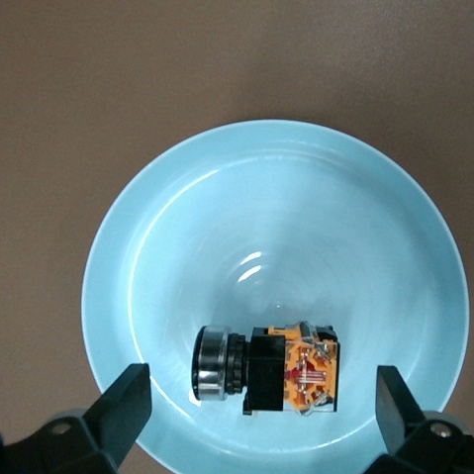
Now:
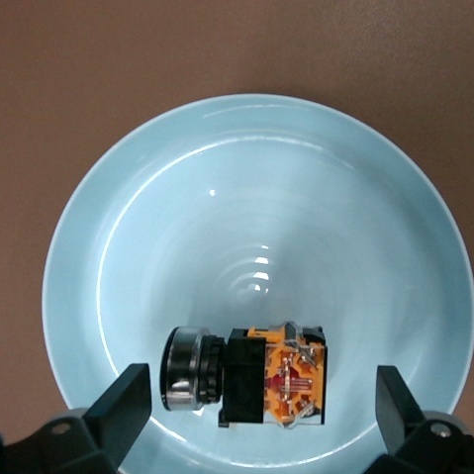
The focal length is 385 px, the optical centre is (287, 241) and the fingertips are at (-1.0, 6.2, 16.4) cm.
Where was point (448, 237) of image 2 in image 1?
[442, 240]
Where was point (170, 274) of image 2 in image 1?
[195, 278]
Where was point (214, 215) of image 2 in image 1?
[232, 226]
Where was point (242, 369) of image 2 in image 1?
[264, 363]
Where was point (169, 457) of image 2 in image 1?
[194, 444]
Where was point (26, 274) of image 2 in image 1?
[61, 279]
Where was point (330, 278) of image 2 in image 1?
[338, 279]
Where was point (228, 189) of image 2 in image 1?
[244, 203]
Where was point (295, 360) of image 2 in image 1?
[311, 355]
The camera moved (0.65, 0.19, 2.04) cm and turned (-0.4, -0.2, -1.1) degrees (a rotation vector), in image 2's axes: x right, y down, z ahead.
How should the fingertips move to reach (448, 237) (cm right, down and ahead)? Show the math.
In image 1: (442, 240)
Lens distortion: small
Corrected for the turn = (442, 240) rotated by (0.4, 0.2, 1.1) degrees = (444, 240)
Shift in x = 444 - 448 = -4 px, too small to triangulate
Depth ≈ 15.8 cm
Right of the camera = (x - centre x) × depth / focal length = (448 - 287) × 15.8 / 385 = 6.6 cm
Down from the camera = (y - centre y) × depth / focal length = (237 - 241) × 15.8 / 385 = -0.2 cm
From the fingertips = (right, down, depth) - fingertips = (6.6, -0.2, 15.8) - (-1.0, 6.2, 16.4) = (7.6, -6.4, -0.6) cm
Between the fingers? no
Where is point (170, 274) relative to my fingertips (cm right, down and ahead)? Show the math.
In image 1: (195, 278)
Lens distortion: small
Corrected for the turn = (195, 278) rotated by (0.4, 0.2, 1.1) degrees = (196, 274)
Shift in x = 196 - 170 = 26 px
Pixels from centre = 196 - 287 = -91 px
Depth = (focal length × move right - pixels from centre × move ahead) / shift = (385 × 0.65 - (-91) × 2.04) / 26 = (250.25 - (-185.64)) / 26 = 435.89 / 26 = 16.8 cm
Right of the camera = (x - centre x) × depth / focal length = (170 - 287) × 16.8 / 385 = -5.1 cm
Down from the camera = (y - centre y) × depth / focal length = (274 - 241) × 16.8 / 385 = 1.4 cm
From the fingertips = (right, down, depth) - fingertips = (-5.1, 1.4, 16.8) - (-1.0, 6.2, 16.4) = (-4.1, -4.8, 0.4) cm
Between the fingers? no
